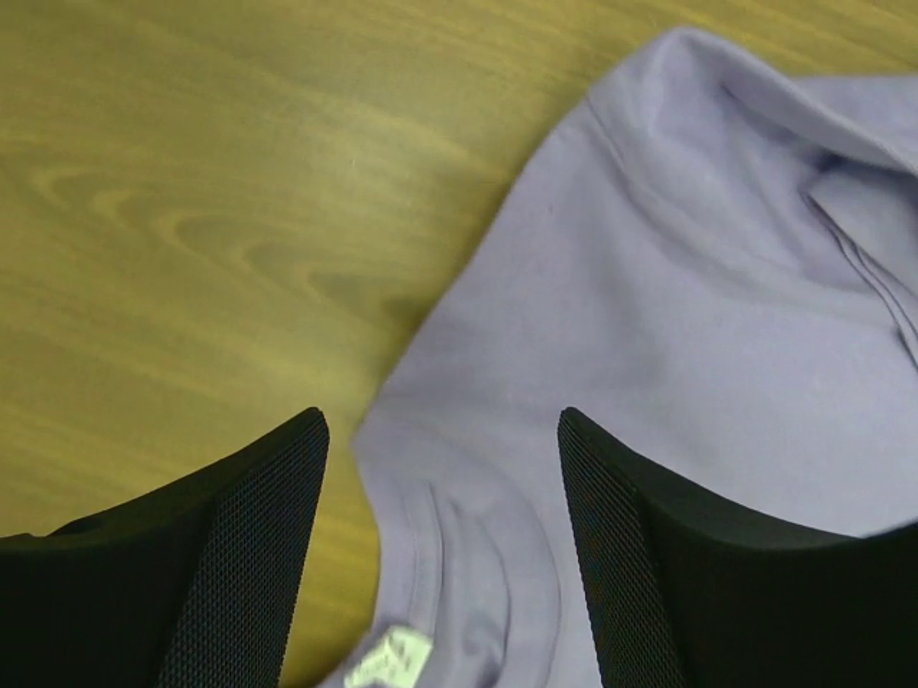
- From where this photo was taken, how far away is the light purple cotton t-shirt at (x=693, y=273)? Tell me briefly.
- Looks like 0.196 m.
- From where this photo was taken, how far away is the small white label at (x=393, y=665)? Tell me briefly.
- Looks like 0.235 m.
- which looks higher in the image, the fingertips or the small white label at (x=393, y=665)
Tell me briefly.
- The fingertips are higher in the image.
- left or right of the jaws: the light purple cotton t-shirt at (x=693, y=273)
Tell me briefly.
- That's right.
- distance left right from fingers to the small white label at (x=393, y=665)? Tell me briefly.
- Just about 0.024 m left.
